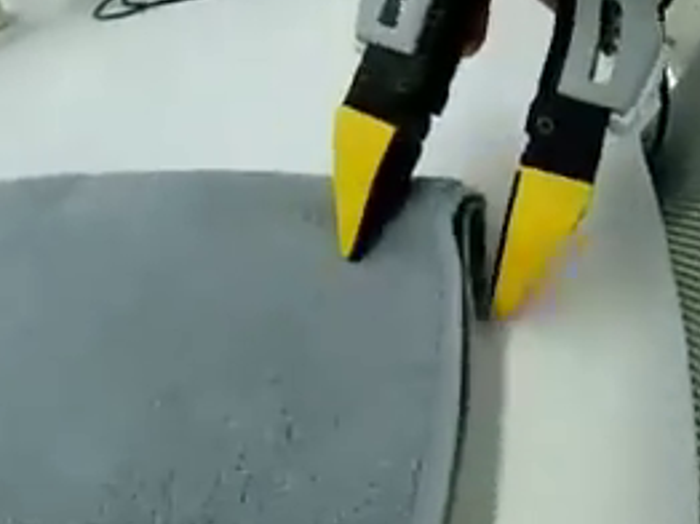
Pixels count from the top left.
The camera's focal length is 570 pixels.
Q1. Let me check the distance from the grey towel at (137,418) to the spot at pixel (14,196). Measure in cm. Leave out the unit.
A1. 15.8

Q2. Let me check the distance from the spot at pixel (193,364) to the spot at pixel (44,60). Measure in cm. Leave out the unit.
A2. 44.0

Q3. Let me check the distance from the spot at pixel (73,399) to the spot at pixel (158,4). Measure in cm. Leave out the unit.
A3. 46.0

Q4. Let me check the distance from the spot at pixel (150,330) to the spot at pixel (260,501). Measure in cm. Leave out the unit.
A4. 6.9

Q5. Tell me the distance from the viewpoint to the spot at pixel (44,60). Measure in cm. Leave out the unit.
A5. 44.8

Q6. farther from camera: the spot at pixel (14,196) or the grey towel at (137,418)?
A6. spot at pixel (14,196)

